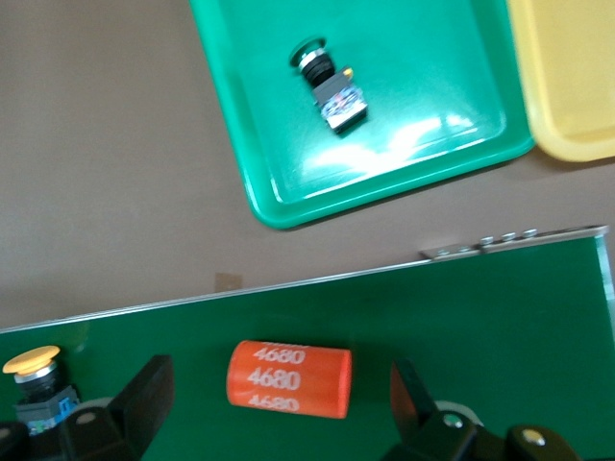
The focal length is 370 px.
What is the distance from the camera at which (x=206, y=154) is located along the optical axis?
368 mm

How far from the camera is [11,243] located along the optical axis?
0.422 m

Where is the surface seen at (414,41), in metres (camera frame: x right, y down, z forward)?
(0.092, -0.167, 0.324)

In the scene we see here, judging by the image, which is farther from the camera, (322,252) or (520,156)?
(322,252)

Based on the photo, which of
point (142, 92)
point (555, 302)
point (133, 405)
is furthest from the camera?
point (142, 92)

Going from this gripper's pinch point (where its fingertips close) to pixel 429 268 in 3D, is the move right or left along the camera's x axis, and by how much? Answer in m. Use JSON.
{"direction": "right", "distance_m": 0.096}

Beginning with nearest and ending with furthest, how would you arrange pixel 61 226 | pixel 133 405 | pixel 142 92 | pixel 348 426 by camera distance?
pixel 133 405, pixel 348 426, pixel 142 92, pixel 61 226

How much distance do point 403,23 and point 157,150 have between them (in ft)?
0.867

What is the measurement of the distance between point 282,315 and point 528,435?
8.21 inches

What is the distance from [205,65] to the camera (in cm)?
36.4

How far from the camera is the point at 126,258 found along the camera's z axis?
1.289 ft

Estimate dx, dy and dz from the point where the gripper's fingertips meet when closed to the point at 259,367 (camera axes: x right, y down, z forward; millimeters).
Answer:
(-24, 34, 93)

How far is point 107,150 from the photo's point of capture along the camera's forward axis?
39.1 cm

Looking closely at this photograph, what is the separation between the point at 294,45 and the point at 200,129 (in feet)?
0.397

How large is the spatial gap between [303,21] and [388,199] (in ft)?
0.601

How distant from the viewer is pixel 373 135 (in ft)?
1.099

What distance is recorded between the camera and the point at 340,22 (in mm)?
336

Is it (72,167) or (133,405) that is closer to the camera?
(133,405)

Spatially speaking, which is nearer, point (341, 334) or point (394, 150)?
point (341, 334)

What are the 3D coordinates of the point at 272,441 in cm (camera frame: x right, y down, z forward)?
(-3.0, 16.6, 29.3)

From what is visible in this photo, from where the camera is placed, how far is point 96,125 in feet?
1.287

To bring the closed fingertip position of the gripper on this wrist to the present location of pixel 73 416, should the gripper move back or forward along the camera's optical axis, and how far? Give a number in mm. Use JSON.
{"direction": "back", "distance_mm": 57}

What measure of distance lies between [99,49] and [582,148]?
46.0cm

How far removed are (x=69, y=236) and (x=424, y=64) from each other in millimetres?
403

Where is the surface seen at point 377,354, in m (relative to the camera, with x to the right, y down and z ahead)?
(0.050, 0.091, 0.275)

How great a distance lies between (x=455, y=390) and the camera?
26.5cm

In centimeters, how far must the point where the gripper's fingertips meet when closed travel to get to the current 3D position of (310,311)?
12.0
